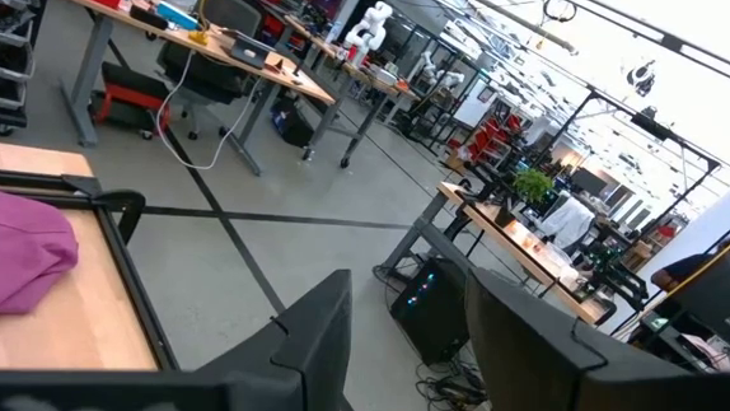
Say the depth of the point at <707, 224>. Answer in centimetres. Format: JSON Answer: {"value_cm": 357.9}
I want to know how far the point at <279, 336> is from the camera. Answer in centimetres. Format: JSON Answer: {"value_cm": 6.7}
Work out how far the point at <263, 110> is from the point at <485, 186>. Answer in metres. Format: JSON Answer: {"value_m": 1.835}
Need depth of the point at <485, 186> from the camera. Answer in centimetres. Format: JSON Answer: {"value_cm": 286.6}
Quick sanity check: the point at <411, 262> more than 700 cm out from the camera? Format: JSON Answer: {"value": false}
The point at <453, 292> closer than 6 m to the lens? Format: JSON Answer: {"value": true}
